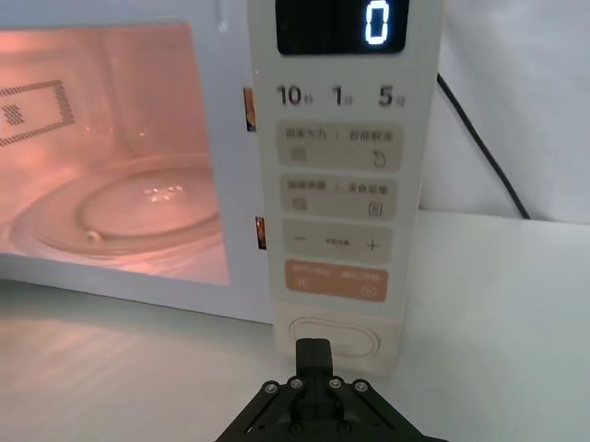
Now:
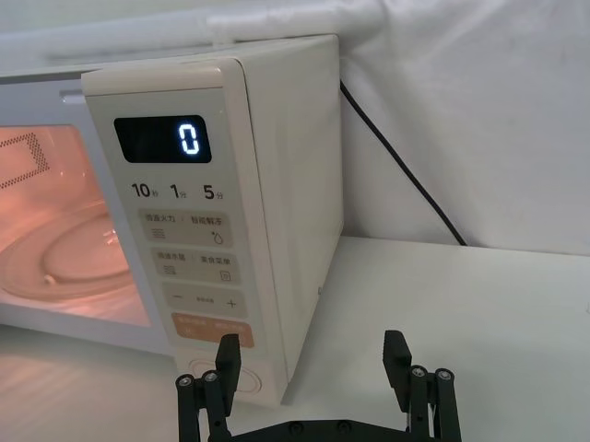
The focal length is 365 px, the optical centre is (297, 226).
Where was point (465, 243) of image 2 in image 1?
[528, 216]
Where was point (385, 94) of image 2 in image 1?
[467, 48]
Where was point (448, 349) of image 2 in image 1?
[550, 318]
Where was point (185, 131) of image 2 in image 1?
[375, 11]
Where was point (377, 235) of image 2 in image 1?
[436, 207]
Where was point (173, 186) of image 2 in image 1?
[337, 89]
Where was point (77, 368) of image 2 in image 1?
[134, 334]
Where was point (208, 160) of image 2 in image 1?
[399, 50]
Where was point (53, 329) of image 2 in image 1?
[104, 289]
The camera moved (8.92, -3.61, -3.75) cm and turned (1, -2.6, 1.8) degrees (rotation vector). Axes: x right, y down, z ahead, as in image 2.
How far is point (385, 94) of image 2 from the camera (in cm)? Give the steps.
Match in image 1: (467, 48)
Lens distortion: small
Corrected for the turn = (467, 48) rotated by (-1, 2.6, -1.8) degrees = (480, 46)
Parallax in x = 480 - 385 = 95 px
Pixels from centre = 480 - 297 = 183 px
Depth = (focal length * move right - pixels from centre * move ahead) / parallax = (365 * 8.92 - 183 * (-3.75)) / 95 = (3255.8 - (-686.25)) / 95 = 3942.05 / 95 = 41.5 cm
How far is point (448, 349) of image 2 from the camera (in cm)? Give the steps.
Match in image 1: (550, 318)
Lens distortion: small
Corrected for the turn = (550, 318) rotated by (-1, 2.6, -1.8) degrees = (580, 319)
Parallax in x = 580 - 448 = 132 px
Pixels from centre = 580 - 297 = 283 px
Depth = (focal length * move right - pixels from centre * move ahead) / parallax = (365 * 8.92 - 283 * (-3.75)) / 132 = (3255.8 - (-1061.25)) / 132 = 4317.05 / 132 = 32.7 cm
